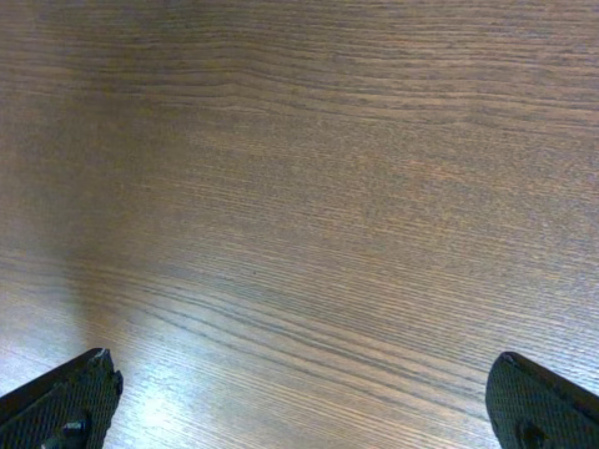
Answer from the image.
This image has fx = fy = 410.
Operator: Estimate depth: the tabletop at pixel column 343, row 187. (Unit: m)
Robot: 0.253 metres from the camera.
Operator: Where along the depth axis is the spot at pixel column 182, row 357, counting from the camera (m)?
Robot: Roughly 0.302 metres.
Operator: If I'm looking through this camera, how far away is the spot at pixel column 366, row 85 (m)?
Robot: It's 0.244 metres away.
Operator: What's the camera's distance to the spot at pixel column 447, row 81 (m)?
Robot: Looks like 0.228 metres.
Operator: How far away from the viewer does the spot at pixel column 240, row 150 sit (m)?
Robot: About 0.276 metres from the camera.
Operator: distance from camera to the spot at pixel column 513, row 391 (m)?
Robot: Looks like 0.084 metres.
